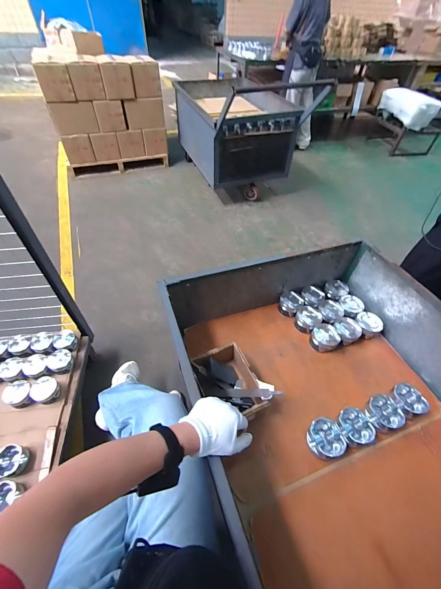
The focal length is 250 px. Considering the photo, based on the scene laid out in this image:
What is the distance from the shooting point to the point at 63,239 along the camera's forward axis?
6.074 feet

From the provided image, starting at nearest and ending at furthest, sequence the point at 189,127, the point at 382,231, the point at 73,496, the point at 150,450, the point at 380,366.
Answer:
the point at 73,496 < the point at 150,450 < the point at 380,366 < the point at 382,231 < the point at 189,127

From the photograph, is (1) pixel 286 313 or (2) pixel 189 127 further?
(2) pixel 189 127

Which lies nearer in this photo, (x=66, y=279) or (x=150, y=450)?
(x=150, y=450)

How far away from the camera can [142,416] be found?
589 mm

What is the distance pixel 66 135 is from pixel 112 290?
67.31 inches

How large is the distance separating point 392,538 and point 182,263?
1514mm

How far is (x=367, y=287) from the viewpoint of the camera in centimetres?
90.9

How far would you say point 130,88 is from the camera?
214.7 cm

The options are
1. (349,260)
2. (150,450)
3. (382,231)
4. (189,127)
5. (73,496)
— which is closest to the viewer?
(73,496)

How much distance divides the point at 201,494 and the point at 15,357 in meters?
0.95

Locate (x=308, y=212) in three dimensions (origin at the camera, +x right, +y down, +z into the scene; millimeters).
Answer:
(752, -704, 2173)

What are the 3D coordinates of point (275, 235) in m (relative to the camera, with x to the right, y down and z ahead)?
(0.427, -0.461, 1.979)

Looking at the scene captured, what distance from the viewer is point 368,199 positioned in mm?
2288

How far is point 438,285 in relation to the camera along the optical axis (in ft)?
3.15

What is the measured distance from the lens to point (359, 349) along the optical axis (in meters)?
0.86

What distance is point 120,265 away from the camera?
1.67m

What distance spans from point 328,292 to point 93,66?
2450 mm

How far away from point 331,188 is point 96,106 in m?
2.21

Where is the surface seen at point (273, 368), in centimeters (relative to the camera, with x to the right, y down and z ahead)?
(16.1, 22.3, 76.6)

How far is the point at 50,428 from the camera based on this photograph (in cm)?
87.5

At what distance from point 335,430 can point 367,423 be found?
0.282 feet

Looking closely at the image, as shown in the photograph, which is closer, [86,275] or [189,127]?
[86,275]
